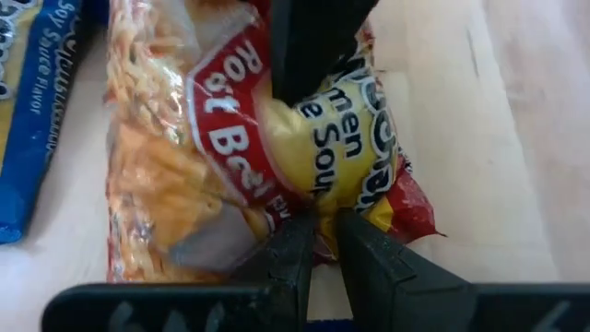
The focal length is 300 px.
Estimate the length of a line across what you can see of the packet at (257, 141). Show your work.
Actual size ≈ 8.3 cm
Endpoints: (109, 141), (396, 141)
Size in pixels = 396 - 109 = 287 px
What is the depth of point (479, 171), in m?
0.113
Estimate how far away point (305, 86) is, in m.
0.080
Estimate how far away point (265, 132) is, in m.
0.077
